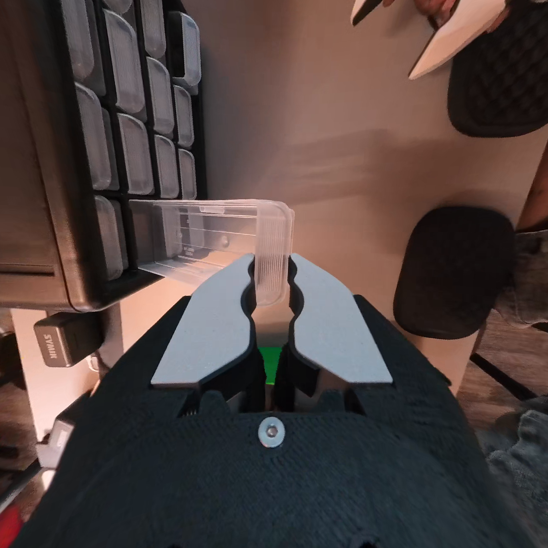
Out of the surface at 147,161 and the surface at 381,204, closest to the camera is the surface at 147,161.
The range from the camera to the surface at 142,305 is 376 mm.
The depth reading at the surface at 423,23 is 260 mm.
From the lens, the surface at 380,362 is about 68 mm away.
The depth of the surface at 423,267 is 312 mm.
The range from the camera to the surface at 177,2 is 220 mm.
